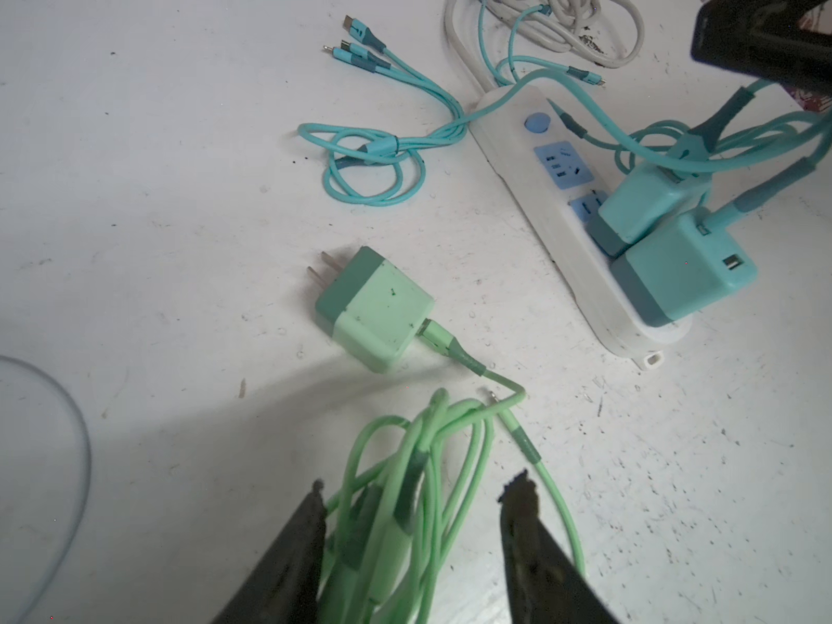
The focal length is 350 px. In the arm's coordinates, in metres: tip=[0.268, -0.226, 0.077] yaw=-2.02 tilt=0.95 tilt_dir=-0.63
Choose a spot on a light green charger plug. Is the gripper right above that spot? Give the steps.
Light green charger plug: at (375, 311)
Where the gripper would land: (407, 507)
Offset right in the picture ≈ -0.004 m
Offset up in the picture ≈ 0.073 m
Picture right, in the arm's axes = (cos(yaw), sin(yaw)) = (cos(-2.02), sin(-2.02)) = (-0.434, -0.901)
Picture up, in the arm's axes = (-sin(yaw), cos(yaw)) = (0.901, -0.434)
Move = offset right × picture right + offset up × picture up = -0.004 × (-0.434, -0.901) + 0.073 × (0.901, -0.434) = (0.068, -0.028) m
New position = tip + move = (0.268, -0.226) + (0.068, -0.028) = (0.336, -0.254) m
Distance to move = √(0.068² + (-0.028)²) = 0.074 m
Lined up (within 0.02 m)? 0.074 ≥ 0.02, so no
